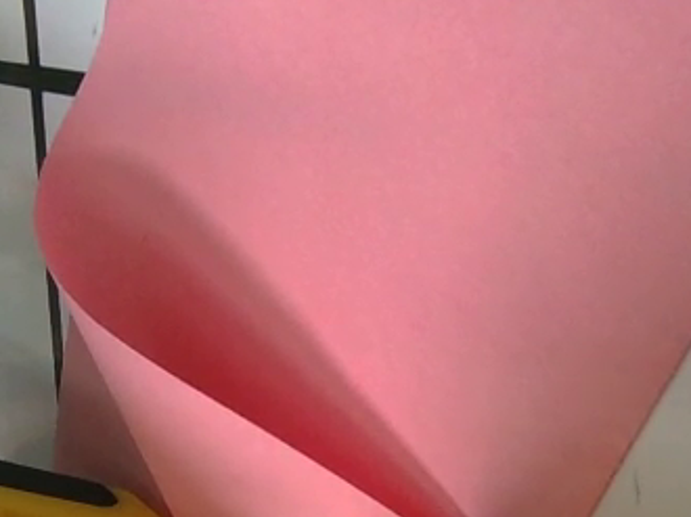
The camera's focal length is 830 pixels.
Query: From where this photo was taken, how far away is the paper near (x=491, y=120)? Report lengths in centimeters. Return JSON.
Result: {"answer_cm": 8}
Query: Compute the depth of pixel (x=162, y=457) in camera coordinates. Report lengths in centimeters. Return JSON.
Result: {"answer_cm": 14}
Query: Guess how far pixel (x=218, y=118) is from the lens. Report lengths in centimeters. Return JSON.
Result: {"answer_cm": 11}
